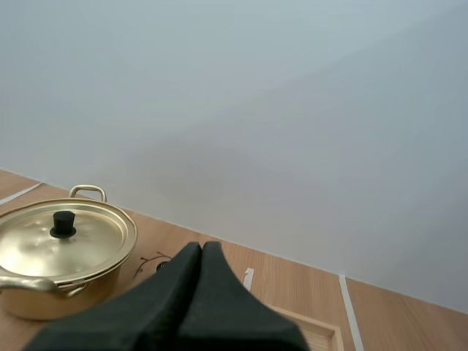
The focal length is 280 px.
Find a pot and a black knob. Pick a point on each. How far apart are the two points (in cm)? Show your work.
Pot: pixel (66, 248), depth ≈ 31.7 cm
Black knob: pixel (63, 219), depth ≈ 32.5 cm
Gap in the image plane ≈ 3.3 cm
Depth gap = 32.5 - 31.7 = 0.8 cm
Distance = sqrt(gap in the image plane^2 + depth gap^2) = sqrt(3.3^2 + 0.8^2) = 3.4 cm
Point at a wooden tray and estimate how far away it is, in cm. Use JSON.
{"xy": [322, 336], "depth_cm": 36.5}
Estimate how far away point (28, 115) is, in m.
0.527
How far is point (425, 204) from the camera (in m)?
0.445
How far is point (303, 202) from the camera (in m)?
0.482
